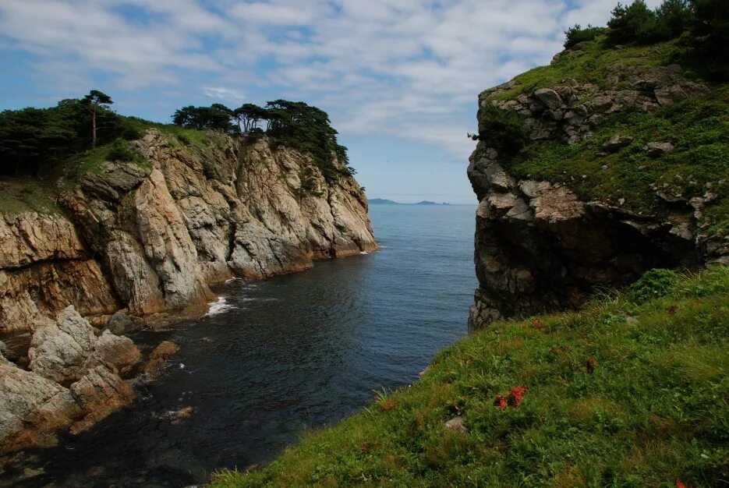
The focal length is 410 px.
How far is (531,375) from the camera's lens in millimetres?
9539

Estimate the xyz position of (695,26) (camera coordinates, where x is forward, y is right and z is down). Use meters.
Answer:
(19.94, 16.19, -10.67)

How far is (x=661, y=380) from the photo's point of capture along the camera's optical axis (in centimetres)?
739

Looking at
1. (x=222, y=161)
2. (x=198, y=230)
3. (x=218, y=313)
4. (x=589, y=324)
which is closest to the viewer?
(x=589, y=324)

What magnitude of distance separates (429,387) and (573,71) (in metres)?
21.6

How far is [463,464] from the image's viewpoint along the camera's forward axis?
7.66 metres

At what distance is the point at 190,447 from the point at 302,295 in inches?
1140

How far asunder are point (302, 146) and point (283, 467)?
242 ft

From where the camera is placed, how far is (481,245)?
77.3 feet

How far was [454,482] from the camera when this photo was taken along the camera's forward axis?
7207 mm

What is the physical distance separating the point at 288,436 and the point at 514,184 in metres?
17.2

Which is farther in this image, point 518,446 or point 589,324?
point 589,324

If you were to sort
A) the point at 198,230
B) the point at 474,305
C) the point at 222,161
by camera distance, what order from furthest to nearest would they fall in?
the point at 222,161 → the point at 198,230 → the point at 474,305

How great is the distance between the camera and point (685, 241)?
568 inches

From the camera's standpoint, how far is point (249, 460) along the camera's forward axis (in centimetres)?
1816

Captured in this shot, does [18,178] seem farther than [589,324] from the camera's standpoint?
Yes

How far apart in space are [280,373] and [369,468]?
19.9 m

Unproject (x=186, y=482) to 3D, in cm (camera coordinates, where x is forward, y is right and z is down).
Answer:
(1672, -730, 981)

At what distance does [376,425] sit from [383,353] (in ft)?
68.0

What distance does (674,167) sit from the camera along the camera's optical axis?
16.2m

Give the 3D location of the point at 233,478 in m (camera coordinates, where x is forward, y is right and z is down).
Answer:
(11.84, -3.81, 6.82)

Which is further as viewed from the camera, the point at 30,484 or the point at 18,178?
the point at 18,178

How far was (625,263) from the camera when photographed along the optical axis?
57.4 ft
